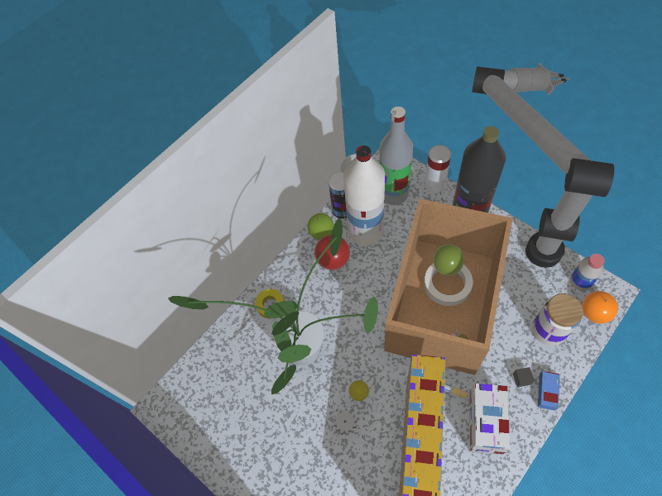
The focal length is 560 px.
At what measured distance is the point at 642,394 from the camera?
79.12 inches

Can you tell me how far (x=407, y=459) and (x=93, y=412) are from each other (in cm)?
51.2

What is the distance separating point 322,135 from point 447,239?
1.587 feet

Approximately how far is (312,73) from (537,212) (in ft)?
4.695

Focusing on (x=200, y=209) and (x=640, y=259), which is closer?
(x=200, y=209)

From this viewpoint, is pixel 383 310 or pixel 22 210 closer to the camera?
pixel 383 310

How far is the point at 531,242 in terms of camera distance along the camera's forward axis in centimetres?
129.8

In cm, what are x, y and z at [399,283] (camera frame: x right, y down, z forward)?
(13.7, 7.2, 112.4)

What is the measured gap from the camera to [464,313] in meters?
1.260

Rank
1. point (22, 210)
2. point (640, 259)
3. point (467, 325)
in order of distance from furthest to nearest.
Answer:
point (22, 210), point (640, 259), point (467, 325)

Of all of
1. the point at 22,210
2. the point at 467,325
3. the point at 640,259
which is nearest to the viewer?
the point at 467,325

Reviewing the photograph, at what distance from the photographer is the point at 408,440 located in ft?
3.144

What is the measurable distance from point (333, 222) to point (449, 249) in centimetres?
29.1

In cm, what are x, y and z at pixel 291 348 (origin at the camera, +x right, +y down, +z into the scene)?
(-7.4, 19.0, 105.7)

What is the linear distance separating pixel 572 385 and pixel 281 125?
88.2 centimetres

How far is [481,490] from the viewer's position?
1.088 metres

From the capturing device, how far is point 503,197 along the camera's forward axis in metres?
2.445

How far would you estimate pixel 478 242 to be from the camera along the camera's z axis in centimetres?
128.3

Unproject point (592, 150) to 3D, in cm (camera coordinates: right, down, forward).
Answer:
(118.7, -44.1, 253.1)

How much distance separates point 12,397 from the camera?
217.0cm

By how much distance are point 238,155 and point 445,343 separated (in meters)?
0.627

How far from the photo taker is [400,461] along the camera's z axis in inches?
44.23

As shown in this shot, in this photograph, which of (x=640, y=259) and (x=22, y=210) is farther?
(x=22, y=210)
